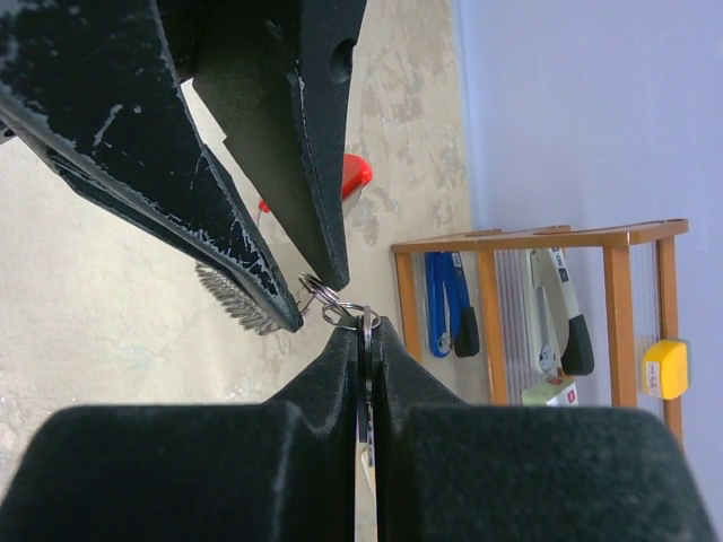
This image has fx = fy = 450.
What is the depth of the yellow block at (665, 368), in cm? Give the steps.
True span ≈ 5.0 cm
Endpoints: (665, 340), (665, 399)
Span in the image = 399 - 340 = 59 px
Distance = focal length * true span / span in the image = 450 * 5.0 / 59 = 38.1 cm
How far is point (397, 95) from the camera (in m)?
0.583
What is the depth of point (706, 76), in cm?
44.5
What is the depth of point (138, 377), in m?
0.417
